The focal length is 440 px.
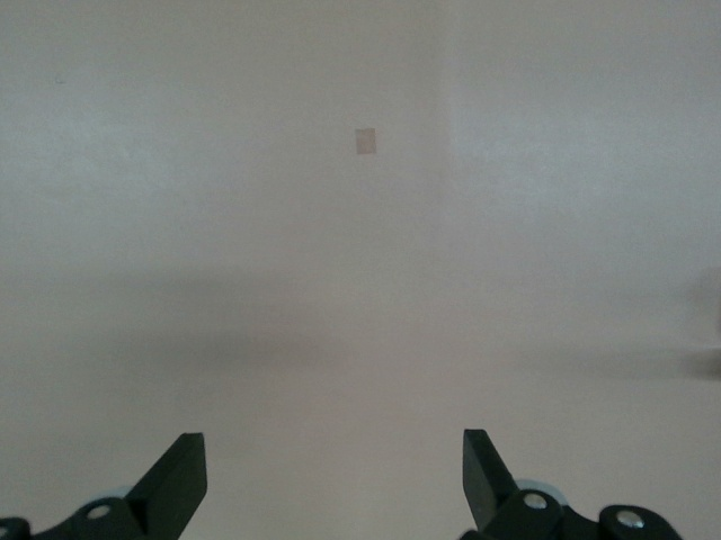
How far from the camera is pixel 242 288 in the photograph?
0.550 meters

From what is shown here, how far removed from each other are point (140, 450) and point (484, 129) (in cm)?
61.0

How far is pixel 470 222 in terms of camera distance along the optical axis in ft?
1.763

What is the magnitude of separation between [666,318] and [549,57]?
0.358 metres

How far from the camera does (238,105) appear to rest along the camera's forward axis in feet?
1.699

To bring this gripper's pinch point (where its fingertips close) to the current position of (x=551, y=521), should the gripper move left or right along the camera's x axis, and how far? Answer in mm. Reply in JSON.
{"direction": "right", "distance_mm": 52}

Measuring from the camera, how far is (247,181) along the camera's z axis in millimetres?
531

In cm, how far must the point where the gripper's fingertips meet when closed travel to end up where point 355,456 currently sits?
45.7

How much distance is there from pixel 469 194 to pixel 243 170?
27.5cm

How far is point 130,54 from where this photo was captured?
51.0cm

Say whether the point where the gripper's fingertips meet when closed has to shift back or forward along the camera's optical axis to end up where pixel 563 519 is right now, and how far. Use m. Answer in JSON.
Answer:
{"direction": "back", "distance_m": 0.065}

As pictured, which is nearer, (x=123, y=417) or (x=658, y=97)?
(x=658, y=97)

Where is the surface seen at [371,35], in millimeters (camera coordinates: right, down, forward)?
(8, -280, 506)

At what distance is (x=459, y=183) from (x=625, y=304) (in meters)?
0.265

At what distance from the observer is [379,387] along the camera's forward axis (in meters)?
0.569

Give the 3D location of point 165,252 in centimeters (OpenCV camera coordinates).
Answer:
(-24.9, -2.8, 54.4)

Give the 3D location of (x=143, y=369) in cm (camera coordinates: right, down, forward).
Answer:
(-28.8, 12.4, 56.7)

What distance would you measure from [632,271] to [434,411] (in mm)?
308

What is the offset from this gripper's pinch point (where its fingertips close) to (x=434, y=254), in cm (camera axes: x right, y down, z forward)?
(9.8, -8.7, 37.9)

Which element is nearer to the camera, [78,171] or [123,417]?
[78,171]

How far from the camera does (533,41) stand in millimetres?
506

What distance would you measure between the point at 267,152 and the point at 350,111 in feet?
0.365

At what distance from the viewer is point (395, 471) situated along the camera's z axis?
0.587 meters

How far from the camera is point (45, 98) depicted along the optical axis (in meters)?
0.518
